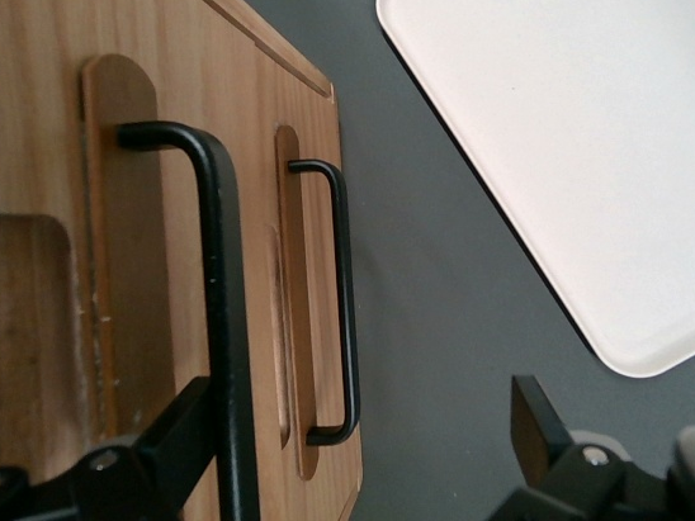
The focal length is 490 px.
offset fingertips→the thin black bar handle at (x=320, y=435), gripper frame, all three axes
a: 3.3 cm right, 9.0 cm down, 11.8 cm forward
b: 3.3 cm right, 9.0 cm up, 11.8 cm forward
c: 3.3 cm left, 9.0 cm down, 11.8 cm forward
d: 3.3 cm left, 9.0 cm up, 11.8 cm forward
c
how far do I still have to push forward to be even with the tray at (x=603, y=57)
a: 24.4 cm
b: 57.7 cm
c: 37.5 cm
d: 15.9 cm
a
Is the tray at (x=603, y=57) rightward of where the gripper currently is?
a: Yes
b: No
a
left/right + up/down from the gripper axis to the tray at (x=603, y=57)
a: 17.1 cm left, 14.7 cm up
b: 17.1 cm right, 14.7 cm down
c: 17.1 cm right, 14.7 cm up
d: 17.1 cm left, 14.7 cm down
c
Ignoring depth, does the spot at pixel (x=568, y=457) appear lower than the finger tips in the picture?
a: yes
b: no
a
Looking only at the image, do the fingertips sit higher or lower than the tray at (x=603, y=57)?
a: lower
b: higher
a
